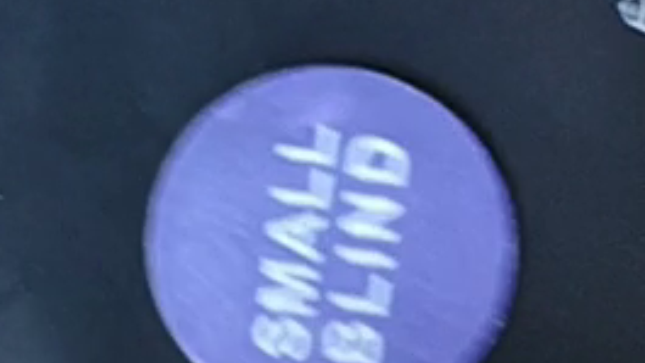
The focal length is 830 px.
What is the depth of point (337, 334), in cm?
11.2
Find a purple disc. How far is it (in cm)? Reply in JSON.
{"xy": [332, 235], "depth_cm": 11.0}
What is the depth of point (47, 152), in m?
0.114
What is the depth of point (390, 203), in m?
0.109
